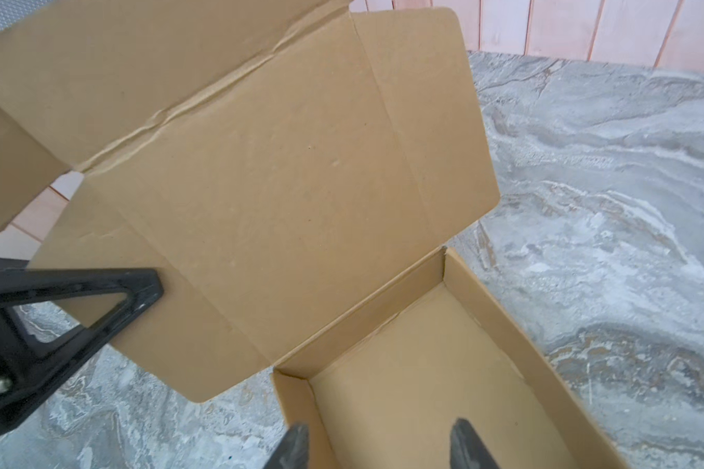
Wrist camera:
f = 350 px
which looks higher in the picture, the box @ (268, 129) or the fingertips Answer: the box @ (268, 129)
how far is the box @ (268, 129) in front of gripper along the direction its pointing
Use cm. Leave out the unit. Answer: 11.1
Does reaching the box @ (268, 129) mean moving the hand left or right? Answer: left
